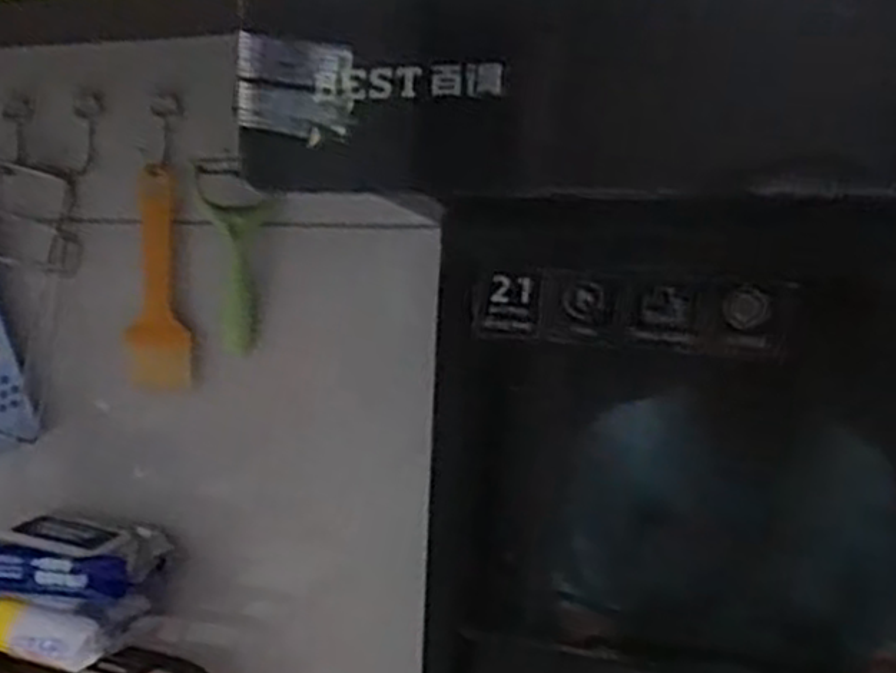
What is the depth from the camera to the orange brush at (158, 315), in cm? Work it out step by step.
Edges: (158, 164), (158, 390)
True size parallel to the image plane ≈ 18.0 cm
Apparent size = 390 - 164 = 226 px
Focal length ≈ 1050 px
Depth = focal length × true size / apparent size = 1050 × 18.0 / 226 = 83.6 cm
